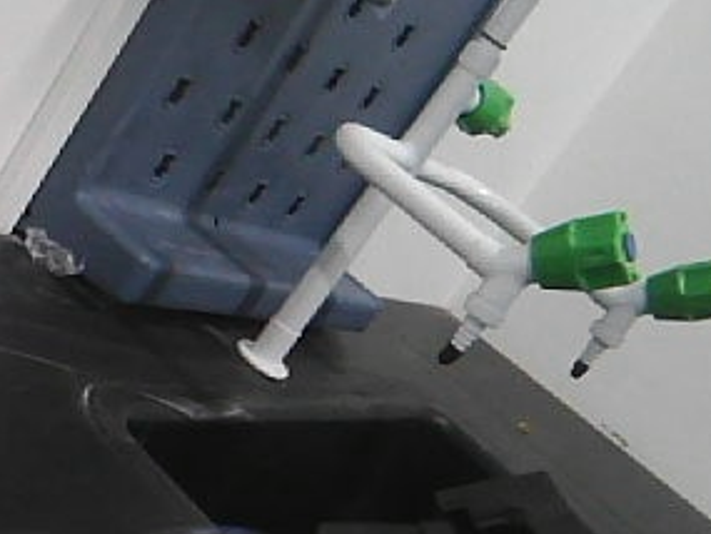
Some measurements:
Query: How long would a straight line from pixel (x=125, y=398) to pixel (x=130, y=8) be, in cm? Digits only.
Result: 24.4
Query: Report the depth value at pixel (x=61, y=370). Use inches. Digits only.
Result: 27.0
